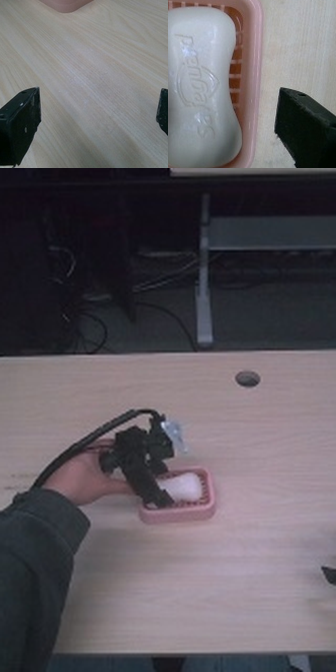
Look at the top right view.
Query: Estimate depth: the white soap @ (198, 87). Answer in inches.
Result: Depth: 4.4 inches.
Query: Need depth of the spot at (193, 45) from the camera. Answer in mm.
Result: 114 millimeters, roughly.
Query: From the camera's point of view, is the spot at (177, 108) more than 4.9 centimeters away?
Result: yes
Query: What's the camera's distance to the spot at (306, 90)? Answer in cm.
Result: Maybe 17.8 centimeters.
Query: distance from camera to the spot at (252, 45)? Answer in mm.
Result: I'd estimate 137 millimeters.
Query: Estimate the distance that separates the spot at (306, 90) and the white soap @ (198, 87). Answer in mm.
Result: Roughly 94 millimeters.
